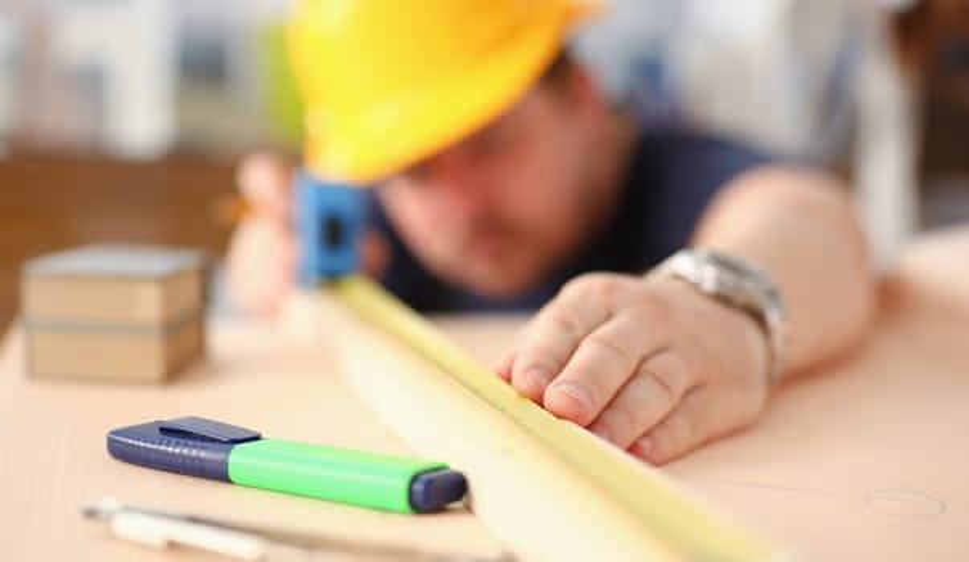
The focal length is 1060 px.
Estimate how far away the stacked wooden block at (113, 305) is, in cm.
70.6
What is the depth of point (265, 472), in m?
0.47
